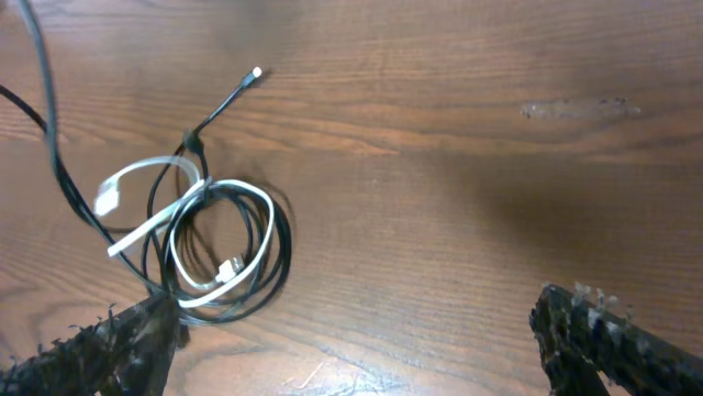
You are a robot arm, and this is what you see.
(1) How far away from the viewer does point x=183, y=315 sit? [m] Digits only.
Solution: 0.328
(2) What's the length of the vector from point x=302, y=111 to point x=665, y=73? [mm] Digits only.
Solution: 303
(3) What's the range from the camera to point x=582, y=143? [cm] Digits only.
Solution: 27.1
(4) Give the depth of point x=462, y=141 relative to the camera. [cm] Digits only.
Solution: 30.1
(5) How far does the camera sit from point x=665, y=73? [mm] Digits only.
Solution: 269
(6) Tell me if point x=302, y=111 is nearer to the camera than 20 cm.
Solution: No.
